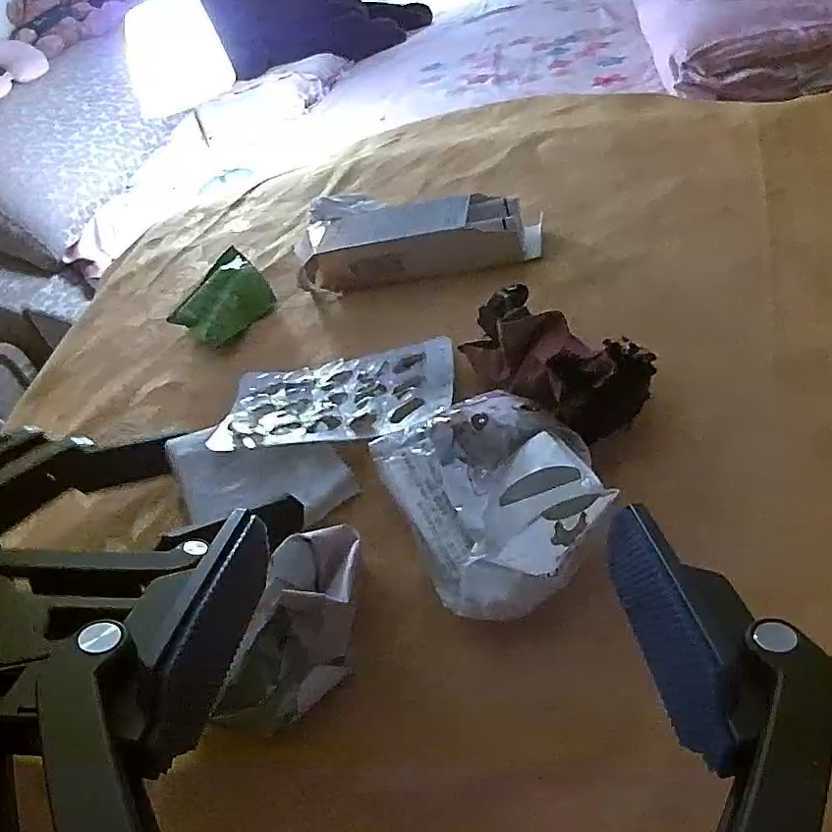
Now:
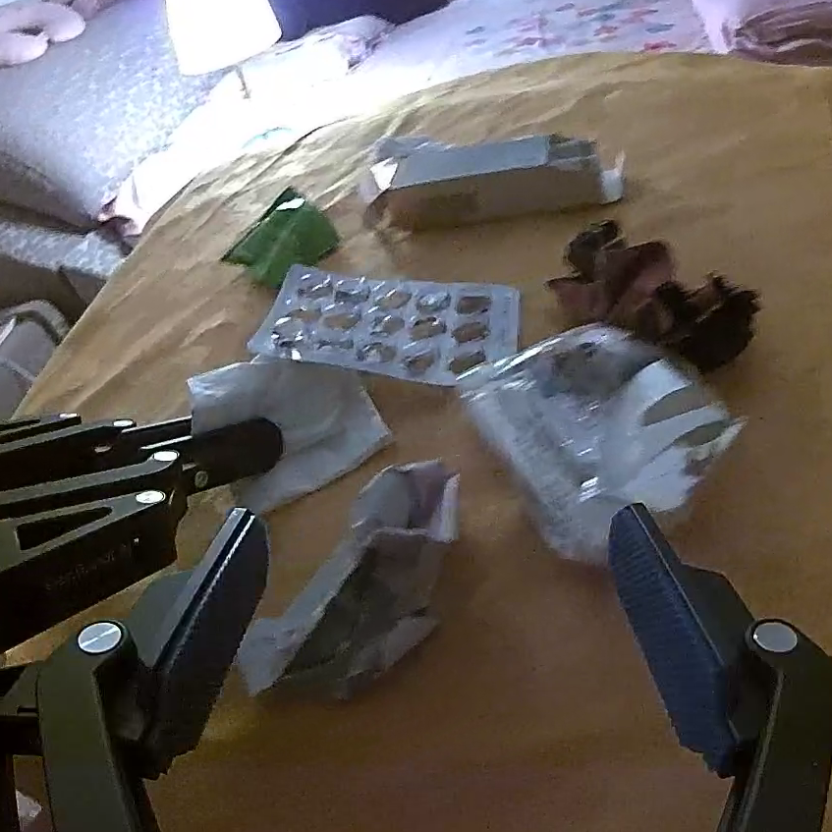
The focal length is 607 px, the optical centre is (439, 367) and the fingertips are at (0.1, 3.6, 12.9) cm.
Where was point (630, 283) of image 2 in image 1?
[528, 351]
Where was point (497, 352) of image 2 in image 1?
[431, 399]
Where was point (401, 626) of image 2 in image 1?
[313, 675]
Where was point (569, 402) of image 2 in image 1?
[464, 469]
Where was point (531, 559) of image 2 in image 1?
[435, 613]
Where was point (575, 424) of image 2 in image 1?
[468, 491]
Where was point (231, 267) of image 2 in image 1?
[176, 327]
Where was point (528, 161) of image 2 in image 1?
[450, 223]
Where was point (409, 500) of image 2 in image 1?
[312, 564]
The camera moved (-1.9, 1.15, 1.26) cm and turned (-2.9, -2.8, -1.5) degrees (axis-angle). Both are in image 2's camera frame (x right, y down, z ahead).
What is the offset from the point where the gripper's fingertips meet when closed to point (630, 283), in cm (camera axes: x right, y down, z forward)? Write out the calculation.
Same point in image 1: (528, 351)
Lens distortion: too large to triangulate
Depth ~ 17.3 cm
Right of the camera ~ 5.7 cm
Down from the camera ~ -2.5 cm
From the fingertips = (right, down, depth) - fingertips = (5.7, -2.5, 17.3) - (0.1, 3.6, 12.9) = (5.6, -6.1, 4.4) cm
Would the fingertips close on that exact spot? no
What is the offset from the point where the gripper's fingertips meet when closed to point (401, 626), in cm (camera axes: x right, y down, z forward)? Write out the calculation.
Same point in image 1: (313, 675)
Lens distortion: too large to triangulate
Depth ~ 14.4 cm
Right of the camera ~ -1.0 cm
Down from the camera ~ 6.6 cm
From the fingertips = (right, down, depth) - fingertips = (-1.0, 6.6, 14.4) - (0.1, 3.6, 12.9) = (-1.1, 3.0, 1.5) cm
Would the fingertips close on that exact spot? no
